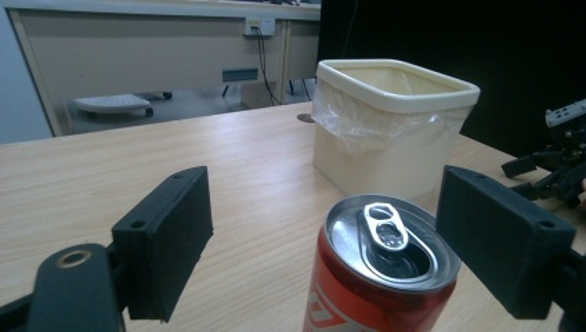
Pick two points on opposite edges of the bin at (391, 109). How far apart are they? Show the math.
True size ~ 16.9 cm
Edges: (318, 123), (457, 133)
Apparent size = sqrt((457 - 318)**2 + (133 - 123)**2) = 139 px
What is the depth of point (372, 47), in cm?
144.3
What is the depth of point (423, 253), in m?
0.126
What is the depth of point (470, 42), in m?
1.046
